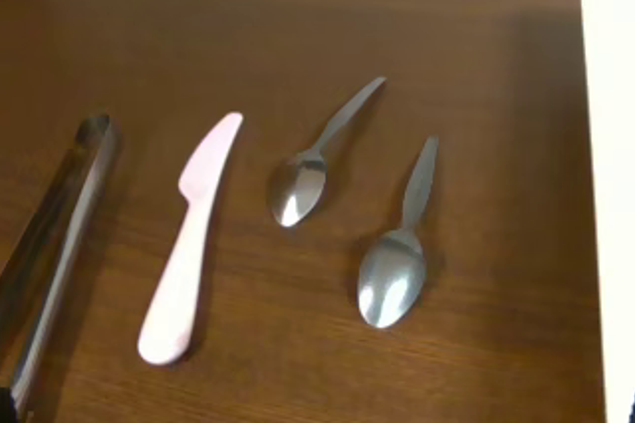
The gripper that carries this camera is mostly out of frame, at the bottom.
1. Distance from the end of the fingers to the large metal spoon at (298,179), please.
0.234 m
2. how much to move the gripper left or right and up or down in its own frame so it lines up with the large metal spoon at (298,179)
left by 0.015 m and down by 0.066 m
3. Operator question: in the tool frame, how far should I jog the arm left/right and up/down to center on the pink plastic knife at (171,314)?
left by 0.067 m and down by 0.097 m
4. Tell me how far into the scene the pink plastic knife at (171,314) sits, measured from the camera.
0.276 m
